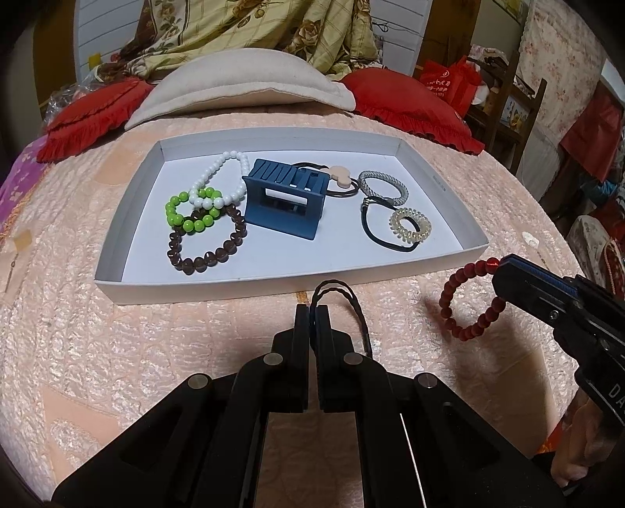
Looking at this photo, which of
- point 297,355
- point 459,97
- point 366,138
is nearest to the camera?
point 297,355

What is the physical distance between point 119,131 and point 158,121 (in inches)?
3.67

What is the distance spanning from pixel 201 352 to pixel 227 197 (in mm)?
128

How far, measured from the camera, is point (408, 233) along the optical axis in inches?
8.38

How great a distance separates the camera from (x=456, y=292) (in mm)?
187

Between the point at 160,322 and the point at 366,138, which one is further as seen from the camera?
the point at 366,138

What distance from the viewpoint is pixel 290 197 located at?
23.0cm

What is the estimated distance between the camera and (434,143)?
1.367 feet

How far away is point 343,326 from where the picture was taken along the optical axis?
0.517 ft

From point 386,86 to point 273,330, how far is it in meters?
0.553

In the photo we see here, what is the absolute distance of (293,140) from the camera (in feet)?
0.922

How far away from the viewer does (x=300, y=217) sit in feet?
0.632

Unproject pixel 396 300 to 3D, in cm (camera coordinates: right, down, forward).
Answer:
(6.6, 3.4, 17.4)

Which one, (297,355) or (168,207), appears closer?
(297,355)

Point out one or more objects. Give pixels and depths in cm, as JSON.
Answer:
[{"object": "white tray", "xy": [250, 279], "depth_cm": 14.1}, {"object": "blue rack", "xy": [283, 203], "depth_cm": 19.6}, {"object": "cream pillow", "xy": [242, 90], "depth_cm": 32.6}]

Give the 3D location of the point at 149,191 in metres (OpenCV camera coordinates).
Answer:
(-0.174, -0.071, 0.213)

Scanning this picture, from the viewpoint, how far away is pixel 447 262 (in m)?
0.184

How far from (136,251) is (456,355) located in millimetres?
276
